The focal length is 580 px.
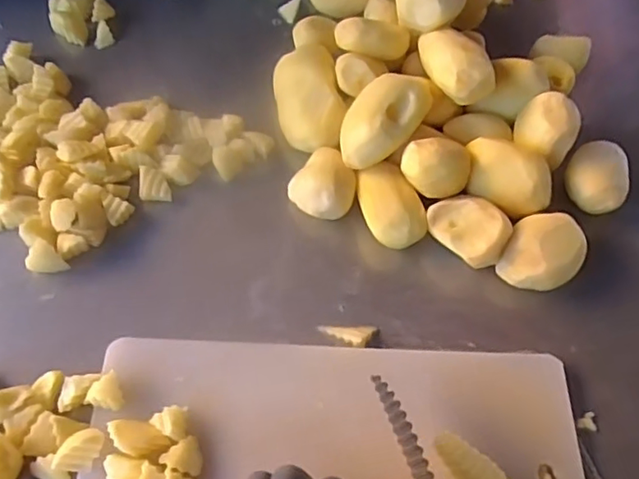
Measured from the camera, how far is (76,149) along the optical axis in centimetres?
55.9

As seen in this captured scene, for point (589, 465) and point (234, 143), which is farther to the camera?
point (234, 143)

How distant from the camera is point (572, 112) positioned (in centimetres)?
54.7

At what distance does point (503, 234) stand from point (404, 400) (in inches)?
7.20

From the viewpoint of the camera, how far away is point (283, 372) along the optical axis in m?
0.462

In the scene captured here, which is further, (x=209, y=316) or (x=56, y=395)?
(x=209, y=316)

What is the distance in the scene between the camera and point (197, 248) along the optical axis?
0.582 metres

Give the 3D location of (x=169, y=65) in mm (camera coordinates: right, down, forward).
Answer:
(-177, -206, 681)

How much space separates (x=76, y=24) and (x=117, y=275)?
33.1 cm

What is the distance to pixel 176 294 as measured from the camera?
1.836 feet

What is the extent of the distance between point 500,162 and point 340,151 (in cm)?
15.4

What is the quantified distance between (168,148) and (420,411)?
0.350m

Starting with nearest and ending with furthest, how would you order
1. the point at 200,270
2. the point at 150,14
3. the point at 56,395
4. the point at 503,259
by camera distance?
the point at 56,395
the point at 503,259
the point at 200,270
the point at 150,14

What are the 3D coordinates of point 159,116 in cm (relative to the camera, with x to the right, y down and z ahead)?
(-16.4, -12.7, 59.1)

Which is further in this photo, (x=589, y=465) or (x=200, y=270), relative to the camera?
(x=200, y=270)

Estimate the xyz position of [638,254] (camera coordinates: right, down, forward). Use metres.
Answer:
(0.312, 0.015, 0.564)

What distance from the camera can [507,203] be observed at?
0.553 m

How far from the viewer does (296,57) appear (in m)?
0.615

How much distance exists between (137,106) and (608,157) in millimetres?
485

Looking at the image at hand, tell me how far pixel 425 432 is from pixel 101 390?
9.71 inches

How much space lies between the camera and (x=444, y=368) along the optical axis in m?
0.458

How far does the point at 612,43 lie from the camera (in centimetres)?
92.5

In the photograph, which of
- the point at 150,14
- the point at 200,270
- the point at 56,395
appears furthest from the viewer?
the point at 150,14
